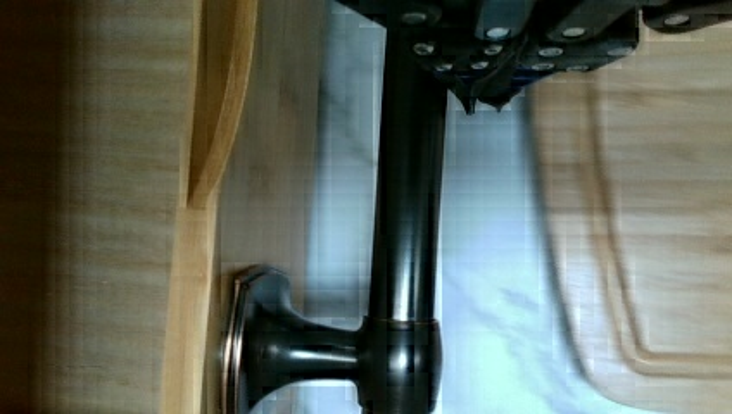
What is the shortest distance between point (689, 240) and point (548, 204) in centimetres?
5.7

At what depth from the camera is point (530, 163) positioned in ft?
0.760

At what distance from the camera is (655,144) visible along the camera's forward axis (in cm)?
22.4

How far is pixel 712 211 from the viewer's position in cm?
21.8

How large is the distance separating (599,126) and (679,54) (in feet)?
0.145

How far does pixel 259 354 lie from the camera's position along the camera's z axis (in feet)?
0.450

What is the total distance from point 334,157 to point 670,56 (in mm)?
150

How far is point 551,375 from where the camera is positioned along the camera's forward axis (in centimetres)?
22.6

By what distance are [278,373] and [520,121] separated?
0.153m

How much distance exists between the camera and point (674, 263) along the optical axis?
219 millimetres

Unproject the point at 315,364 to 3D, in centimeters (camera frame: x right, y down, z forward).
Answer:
(-1.5, 4.2, 13.6)

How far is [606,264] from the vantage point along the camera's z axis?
0.736 ft

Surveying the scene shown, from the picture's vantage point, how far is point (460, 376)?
0.752 feet

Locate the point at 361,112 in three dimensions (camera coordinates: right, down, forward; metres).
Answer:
(-0.006, -0.040, 0.243)

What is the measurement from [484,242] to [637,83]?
93 mm

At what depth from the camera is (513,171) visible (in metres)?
0.232

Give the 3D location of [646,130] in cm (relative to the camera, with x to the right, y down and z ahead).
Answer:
(11.5, -3.0, 22.5)

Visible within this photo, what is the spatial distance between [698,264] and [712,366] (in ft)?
0.135
